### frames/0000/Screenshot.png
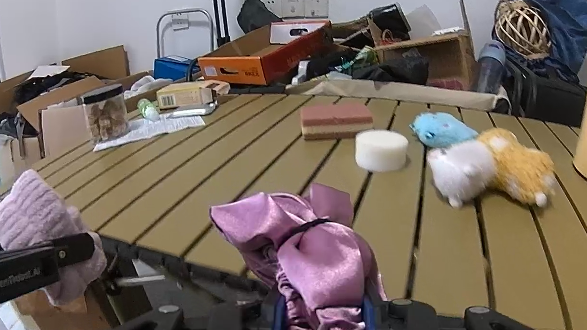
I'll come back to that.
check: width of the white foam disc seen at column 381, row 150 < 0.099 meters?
yes
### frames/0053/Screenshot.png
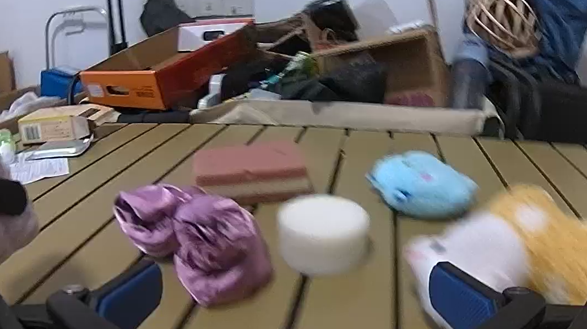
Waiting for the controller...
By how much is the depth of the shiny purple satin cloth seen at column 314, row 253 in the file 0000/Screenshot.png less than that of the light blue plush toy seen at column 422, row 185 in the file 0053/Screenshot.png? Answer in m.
0.200 meters
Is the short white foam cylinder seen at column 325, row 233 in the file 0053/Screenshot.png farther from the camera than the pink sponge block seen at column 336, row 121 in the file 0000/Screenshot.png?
no
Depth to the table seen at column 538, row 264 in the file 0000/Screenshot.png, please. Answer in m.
0.255 meters
